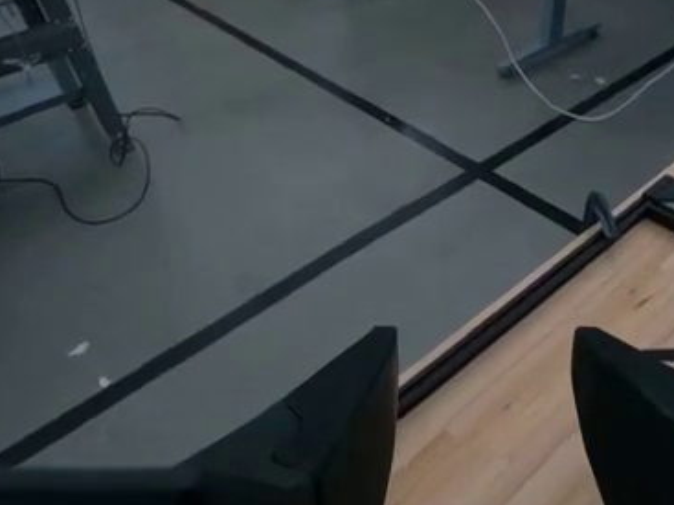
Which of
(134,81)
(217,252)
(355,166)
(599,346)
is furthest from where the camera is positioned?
(134,81)

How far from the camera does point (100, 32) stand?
380.5 cm

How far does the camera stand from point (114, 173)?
2616mm

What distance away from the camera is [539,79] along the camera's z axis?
9.182 feet

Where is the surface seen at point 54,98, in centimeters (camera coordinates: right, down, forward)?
(-125.1, -69.4, 291.4)

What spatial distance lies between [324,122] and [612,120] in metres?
1.288

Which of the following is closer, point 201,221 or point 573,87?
point 201,221

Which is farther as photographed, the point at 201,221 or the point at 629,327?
the point at 201,221

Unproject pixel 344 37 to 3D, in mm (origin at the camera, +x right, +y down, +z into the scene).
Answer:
(50, -1218, 3411)

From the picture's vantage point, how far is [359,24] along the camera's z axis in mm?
3522

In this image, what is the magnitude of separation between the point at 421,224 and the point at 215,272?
0.719 metres

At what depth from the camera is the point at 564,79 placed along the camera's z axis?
2.767m

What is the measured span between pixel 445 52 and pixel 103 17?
222.1 centimetres

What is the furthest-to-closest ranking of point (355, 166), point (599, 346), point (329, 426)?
point (355, 166), point (599, 346), point (329, 426)

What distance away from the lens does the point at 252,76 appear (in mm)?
3168

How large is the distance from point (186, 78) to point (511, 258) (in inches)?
81.92

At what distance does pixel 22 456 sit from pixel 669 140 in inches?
97.23

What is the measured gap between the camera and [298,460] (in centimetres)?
6.2

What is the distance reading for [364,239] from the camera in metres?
2.098

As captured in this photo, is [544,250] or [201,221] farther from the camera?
[201,221]

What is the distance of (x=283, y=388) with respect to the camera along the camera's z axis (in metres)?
1.685

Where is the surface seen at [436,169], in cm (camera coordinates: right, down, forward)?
(39.8, -33.0, 234.8)

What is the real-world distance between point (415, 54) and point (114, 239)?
1797mm
